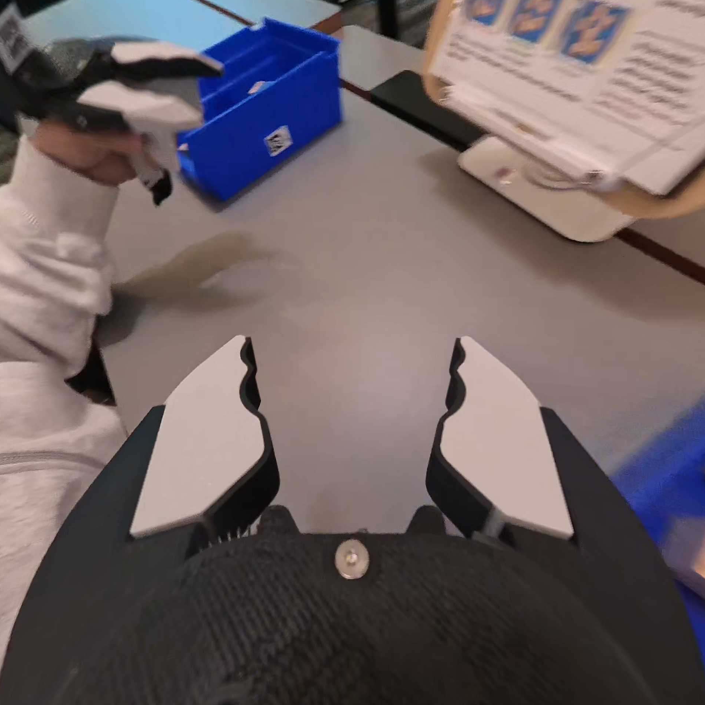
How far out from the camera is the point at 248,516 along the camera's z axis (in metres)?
0.070

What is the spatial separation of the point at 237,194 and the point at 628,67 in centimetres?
47.9

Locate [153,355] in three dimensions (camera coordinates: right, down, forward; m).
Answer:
(-0.250, 0.003, 0.374)

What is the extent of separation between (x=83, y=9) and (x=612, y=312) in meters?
1.809

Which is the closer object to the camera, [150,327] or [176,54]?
[176,54]

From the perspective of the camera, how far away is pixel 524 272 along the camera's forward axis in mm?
342

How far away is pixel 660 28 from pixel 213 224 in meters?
0.505

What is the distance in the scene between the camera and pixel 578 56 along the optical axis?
249 mm

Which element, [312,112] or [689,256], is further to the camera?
[312,112]

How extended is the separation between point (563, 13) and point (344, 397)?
38.7 centimetres

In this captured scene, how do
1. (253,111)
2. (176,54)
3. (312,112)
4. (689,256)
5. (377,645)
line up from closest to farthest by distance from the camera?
(377,645), (176,54), (689,256), (253,111), (312,112)

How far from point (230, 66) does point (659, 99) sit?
0.629 meters

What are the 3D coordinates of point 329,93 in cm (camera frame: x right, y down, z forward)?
(-3.7, -41.7, 47.7)

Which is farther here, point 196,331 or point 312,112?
point 312,112

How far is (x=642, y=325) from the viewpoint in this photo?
11.63 inches

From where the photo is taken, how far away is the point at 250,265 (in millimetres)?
415

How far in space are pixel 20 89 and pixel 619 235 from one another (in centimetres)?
59.5

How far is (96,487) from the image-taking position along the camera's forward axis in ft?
0.213

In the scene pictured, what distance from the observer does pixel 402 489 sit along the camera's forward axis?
26.6cm

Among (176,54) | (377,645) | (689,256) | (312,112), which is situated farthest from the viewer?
(312,112)

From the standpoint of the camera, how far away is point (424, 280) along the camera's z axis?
0.359 meters

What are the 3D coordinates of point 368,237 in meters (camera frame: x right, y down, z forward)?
(0.022, -0.156, 0.403)

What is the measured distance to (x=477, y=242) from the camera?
14.61 inches
